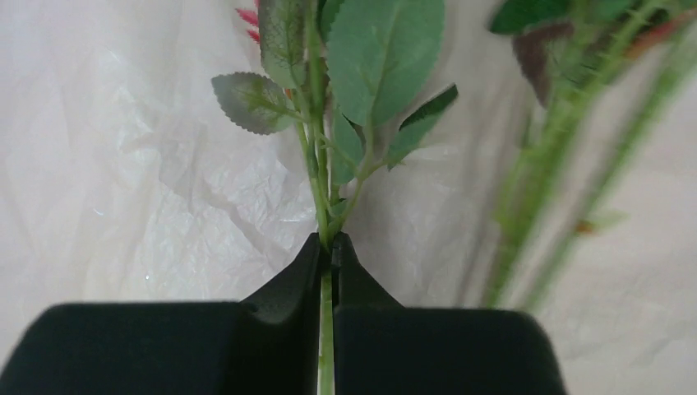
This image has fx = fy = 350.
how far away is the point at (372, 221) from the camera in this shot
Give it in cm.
Approx. 14.7 centimetres
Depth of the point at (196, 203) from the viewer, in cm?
Approx. 15.1 centimetres
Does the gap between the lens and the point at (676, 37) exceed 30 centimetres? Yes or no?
No
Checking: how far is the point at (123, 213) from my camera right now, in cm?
Approx. 15.5 centimetres
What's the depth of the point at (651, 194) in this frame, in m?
Approx. 0.138 metres
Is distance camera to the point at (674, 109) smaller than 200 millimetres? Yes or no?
Yes
